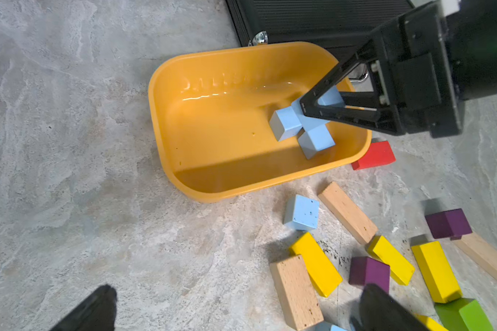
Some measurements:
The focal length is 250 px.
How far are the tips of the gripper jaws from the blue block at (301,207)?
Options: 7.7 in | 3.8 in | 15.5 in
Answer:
7.7 in
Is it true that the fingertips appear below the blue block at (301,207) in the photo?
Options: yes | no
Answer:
yes
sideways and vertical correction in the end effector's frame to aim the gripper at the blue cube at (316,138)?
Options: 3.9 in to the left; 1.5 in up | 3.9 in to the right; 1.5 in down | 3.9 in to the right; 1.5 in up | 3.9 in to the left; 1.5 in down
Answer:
3.9 in to the right; 1.5 in down
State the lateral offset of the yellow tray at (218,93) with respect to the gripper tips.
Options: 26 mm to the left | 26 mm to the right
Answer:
26 mm to the left
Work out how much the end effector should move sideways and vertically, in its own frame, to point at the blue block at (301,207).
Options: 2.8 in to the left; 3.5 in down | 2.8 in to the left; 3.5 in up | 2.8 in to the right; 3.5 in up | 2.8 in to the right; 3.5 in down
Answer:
2.8 in to the right; 3.5 in down
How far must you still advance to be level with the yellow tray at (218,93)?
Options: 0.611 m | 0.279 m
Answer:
0.279 m
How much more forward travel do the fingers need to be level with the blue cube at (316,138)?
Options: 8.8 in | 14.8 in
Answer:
8.8 in
